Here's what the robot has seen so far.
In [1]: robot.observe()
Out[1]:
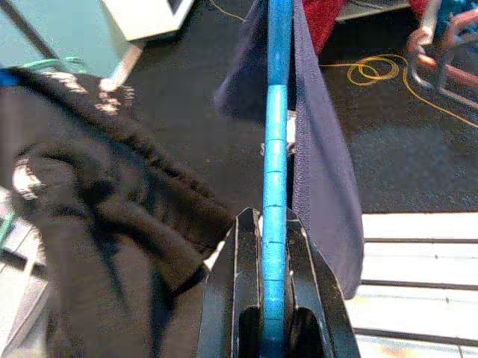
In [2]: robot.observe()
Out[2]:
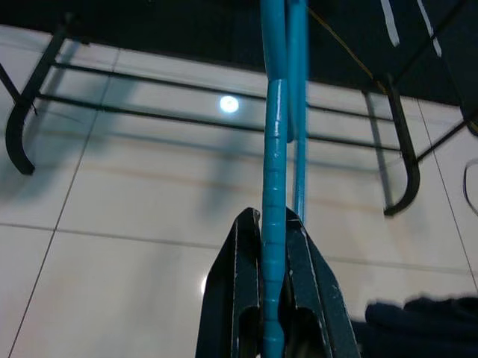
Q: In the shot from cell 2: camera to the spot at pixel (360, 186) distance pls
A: 0.934m
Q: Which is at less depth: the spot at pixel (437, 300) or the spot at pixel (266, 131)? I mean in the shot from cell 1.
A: the spot at pixel (266, 131)
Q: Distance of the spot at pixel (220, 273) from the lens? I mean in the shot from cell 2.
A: 0.076m
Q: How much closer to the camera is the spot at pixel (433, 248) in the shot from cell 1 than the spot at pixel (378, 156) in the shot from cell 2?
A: 0.203m
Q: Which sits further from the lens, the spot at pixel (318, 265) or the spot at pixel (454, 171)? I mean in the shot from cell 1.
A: the spot at pixel (454, 171)
